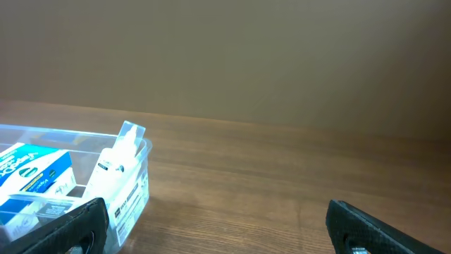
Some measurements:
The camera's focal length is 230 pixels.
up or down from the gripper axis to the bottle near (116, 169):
down
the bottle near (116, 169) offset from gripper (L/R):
left: 138 mm
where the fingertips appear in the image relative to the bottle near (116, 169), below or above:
below
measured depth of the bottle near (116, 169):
292 mm
